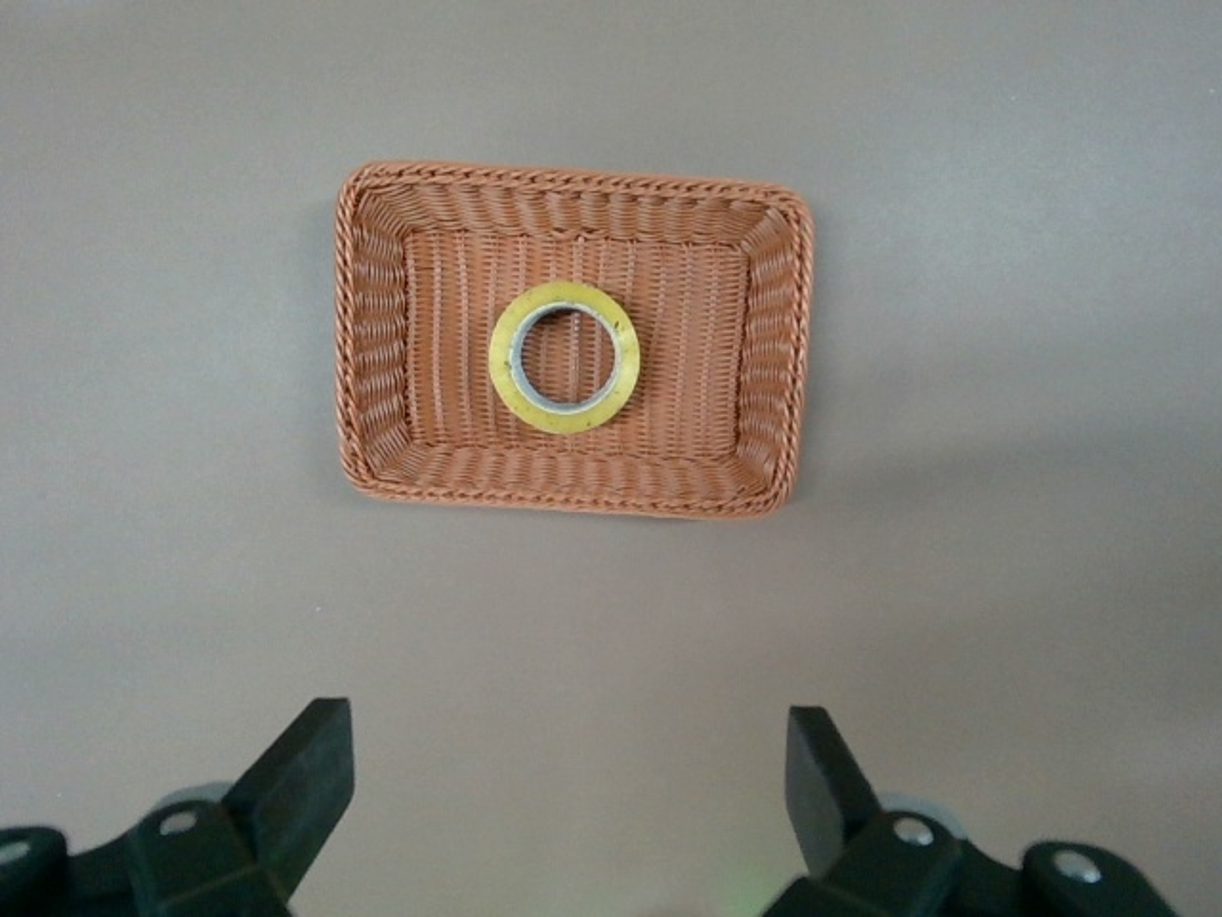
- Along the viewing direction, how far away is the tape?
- 0.602 metres.
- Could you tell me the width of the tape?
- 0.111 metres.
